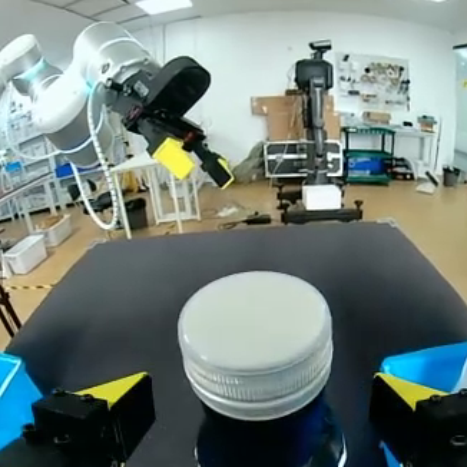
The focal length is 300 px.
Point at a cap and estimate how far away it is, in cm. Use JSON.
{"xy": [255, 360], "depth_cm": 6.3}
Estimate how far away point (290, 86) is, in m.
3.537
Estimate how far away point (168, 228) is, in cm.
271.0
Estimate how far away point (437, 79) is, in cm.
340.1
